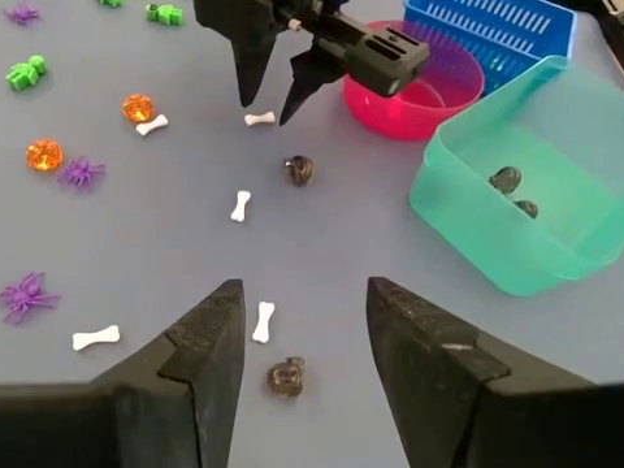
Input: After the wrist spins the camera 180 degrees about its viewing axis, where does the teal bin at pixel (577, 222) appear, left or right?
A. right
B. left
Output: B
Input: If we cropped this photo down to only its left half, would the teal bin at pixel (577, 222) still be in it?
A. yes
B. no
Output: B
